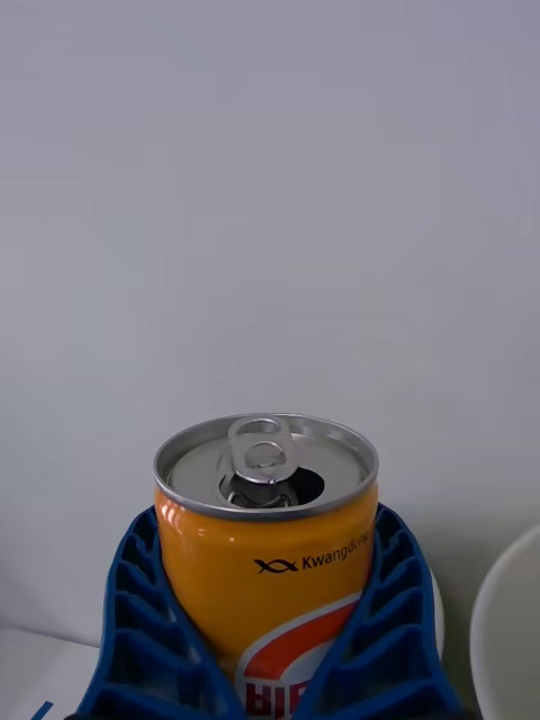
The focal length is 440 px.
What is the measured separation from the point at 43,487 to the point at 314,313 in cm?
38.7

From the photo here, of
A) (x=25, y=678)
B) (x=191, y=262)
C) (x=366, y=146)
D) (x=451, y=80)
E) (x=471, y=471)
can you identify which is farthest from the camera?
(x=25, y=678)

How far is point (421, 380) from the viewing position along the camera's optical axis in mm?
304

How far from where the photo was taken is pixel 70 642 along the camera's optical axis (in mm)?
671

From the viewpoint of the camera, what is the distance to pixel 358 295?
308 mm

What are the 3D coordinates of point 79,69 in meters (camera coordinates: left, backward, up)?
(0.145, -0.336, 0.224)

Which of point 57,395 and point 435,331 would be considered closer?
point 435,331

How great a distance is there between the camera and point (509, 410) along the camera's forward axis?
0.289 meters

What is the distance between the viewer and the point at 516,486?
0.982 feet

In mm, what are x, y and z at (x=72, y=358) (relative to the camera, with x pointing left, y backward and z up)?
(188, -422, 3)

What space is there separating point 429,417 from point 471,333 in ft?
0.216

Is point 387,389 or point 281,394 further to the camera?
point 281,394

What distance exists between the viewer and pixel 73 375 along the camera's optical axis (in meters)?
0.429

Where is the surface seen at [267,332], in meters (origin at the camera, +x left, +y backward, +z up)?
(0.001, -0.351, 0.023)

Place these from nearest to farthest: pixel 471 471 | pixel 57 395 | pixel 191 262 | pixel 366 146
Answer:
1. pixel 366 146
2. pixel 471 471
3. pixel 191 262
4. pixel 57 395

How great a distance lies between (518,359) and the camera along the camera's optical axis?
10.79 inches

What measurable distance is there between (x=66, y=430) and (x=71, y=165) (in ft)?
0.842

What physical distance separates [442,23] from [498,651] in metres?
0.326

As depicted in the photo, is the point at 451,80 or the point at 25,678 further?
the point at 25,678

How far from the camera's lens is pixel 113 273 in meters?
0.385

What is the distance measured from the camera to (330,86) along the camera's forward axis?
273mm

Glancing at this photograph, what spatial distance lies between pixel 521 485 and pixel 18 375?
0.464 meters

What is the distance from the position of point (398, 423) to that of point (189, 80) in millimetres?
291
